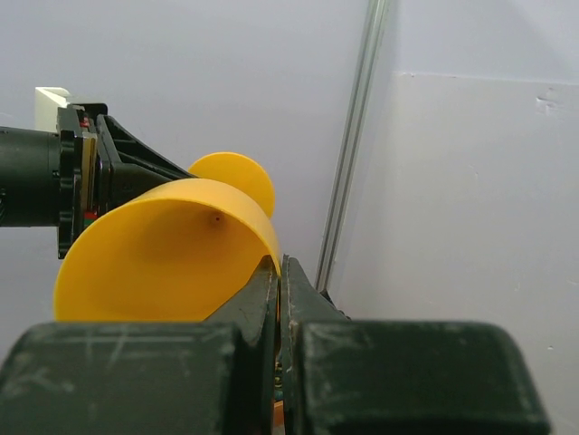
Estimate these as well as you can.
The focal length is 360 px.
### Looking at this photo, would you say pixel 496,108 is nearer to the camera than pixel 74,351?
no

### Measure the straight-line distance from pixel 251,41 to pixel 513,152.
approximately 47.2 centimeters

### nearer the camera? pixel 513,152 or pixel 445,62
pixel 513,152

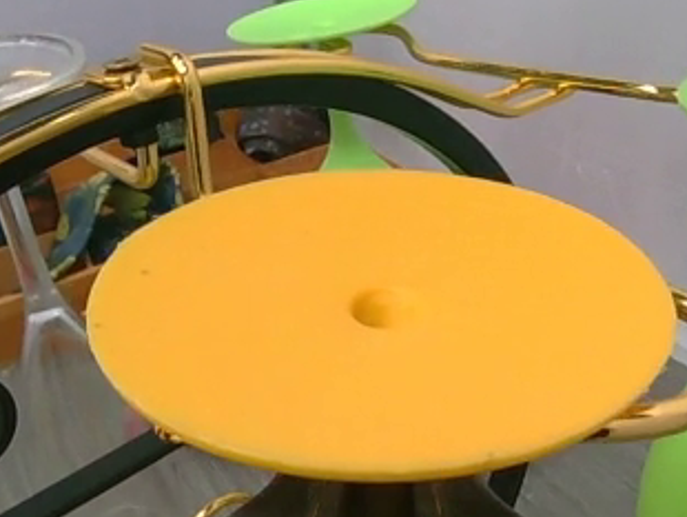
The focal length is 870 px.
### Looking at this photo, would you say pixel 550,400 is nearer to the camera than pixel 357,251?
yes

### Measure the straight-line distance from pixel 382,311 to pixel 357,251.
approximately 1.2 centimeters

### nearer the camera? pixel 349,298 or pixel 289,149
pixel 349,298

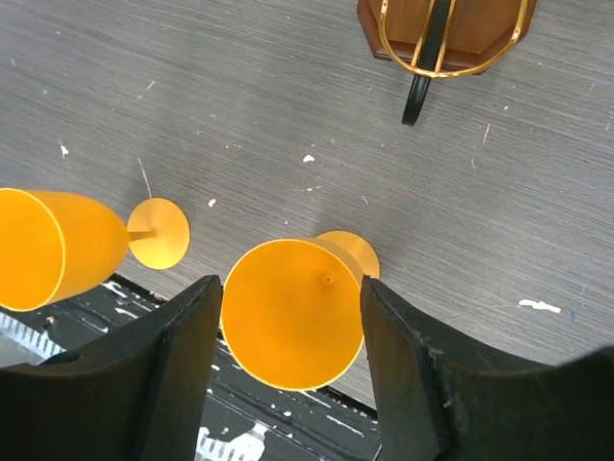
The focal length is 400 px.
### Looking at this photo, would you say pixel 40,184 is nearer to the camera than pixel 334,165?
no

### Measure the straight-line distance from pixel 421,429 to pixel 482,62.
approximately 32.4 centimeters

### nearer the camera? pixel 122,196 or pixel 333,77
pixel 333,77

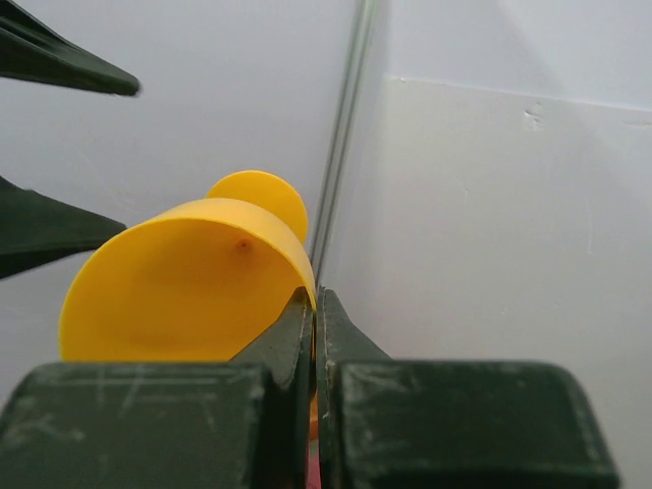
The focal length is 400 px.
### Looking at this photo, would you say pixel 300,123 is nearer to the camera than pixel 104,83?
no

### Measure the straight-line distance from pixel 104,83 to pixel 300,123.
approximately 61.3 centimeters

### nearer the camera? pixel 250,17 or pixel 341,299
pixel 250,17

